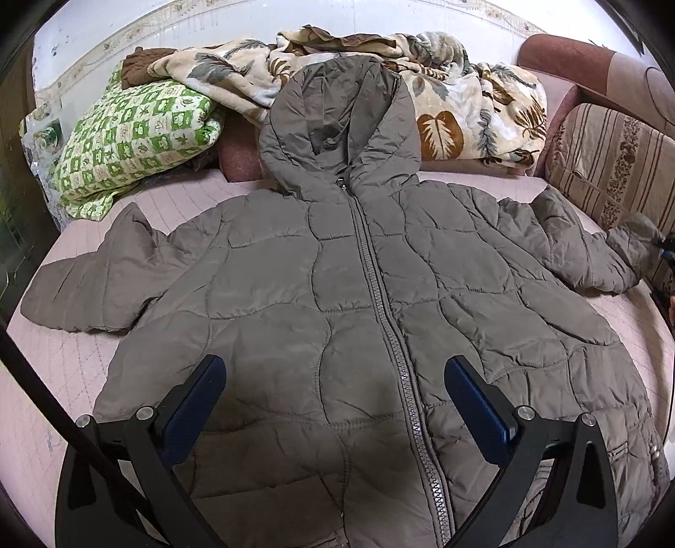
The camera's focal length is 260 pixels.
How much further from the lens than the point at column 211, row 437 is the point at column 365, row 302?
roughly 8.8 cm
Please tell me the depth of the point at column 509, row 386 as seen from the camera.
roughly 15.1 cm
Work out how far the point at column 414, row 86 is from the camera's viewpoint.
roughly 42.4 cm
